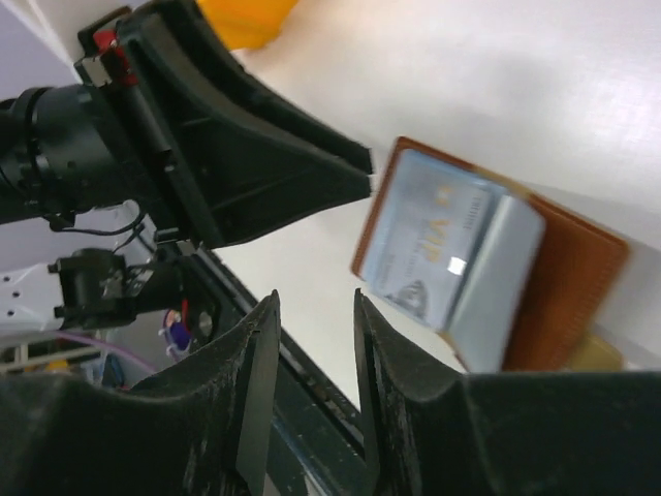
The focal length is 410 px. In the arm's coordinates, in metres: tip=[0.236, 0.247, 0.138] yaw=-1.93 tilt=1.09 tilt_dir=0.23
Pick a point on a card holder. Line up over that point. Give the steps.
Card holder: pixel (579, 262)
Spot straight below the gripper: (471, 276)
Error right in the image: about 0.056 m
Error up in the image: about 0.010 m
Image right, in the arm's axes = (cos(yaw), sin(yaw)) = (cos(-1.93), sin(-1.93)) = (-0.352, -0.936)
Image up, in the arm's axes = (-sin(yaw), cos(yaw)) = (0.936, -0.352)
Move = error right * image right + error up * image up = 0.056 * (-0.352, -0.936) + 0.010 * (0.936, -0.352) = (-0.010, -0.056) m
Goal = tip + move = (0.236, 0.247) + (-0.010, -0.056) = (0.226, 0.191) m
Length of the move = sqrt((-0.010)^2 + (-0.056)^2) = 0.057 m
Lined up to begin with (within 0.02 m)? 0.057 >= 0.02, so no
